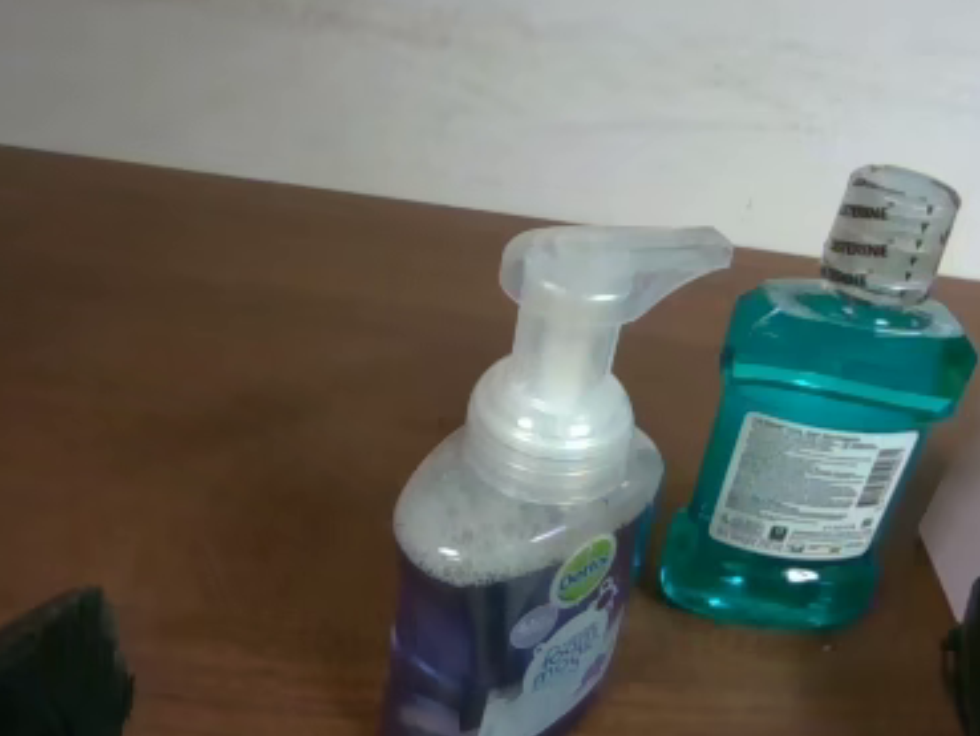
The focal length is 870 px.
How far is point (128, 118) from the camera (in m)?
0.602
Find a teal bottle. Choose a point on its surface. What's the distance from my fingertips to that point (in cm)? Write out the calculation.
Where the fingertips would meet: pixel (537, 630), depth ≈ 9.5 cm
Teal bottle: pixel (808, 426), depth ≈ 27.0 cm
Forward = object depth − fingertip depth = 27.0 − 9.5 = 17.5 cm
Right of the fingertips ≈ 8.3 cm
Down from the fingertips ≈ -0.2 cm
Total distance = √(forward² + right² + down²) = √(17.5² + 8.3² + (-0.2)²) = 19.4 cm
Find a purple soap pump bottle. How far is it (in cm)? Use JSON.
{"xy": [529, 548], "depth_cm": 20.6}
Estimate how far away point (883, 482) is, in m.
0.284
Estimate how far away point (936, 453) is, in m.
0.441
